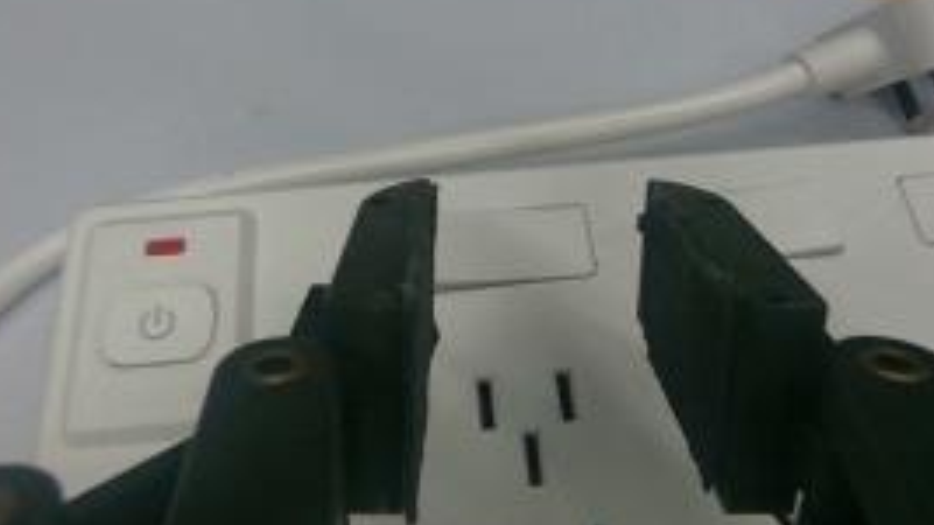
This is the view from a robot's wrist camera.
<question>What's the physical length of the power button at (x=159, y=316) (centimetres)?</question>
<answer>1.8 centimetres</answer>
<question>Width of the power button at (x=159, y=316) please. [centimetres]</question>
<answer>1.2 centimetres</answer>
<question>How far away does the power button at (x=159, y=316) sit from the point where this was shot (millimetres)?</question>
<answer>123 millimetres</answer>
